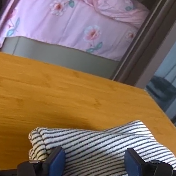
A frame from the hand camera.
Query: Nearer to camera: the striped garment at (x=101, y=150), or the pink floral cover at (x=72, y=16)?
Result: the striped garment
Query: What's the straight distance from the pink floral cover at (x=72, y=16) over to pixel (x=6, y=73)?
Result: 97.9 centimeters
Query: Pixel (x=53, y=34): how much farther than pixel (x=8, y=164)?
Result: 104.6 centimeters
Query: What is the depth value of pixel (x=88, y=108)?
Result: 32.6 centimeters
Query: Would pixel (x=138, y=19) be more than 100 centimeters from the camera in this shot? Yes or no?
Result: yes
